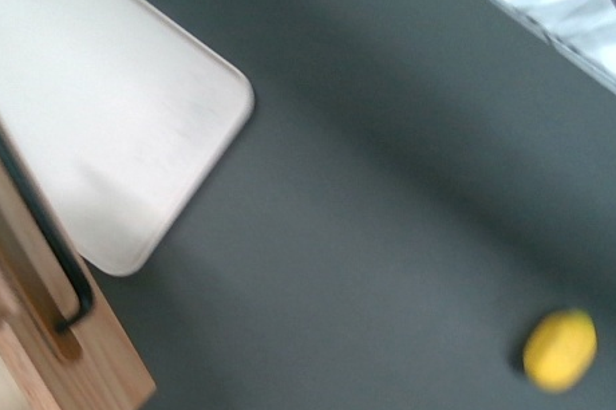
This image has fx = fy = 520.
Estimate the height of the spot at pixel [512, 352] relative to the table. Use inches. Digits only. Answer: 0.0
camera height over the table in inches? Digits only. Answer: 22.9
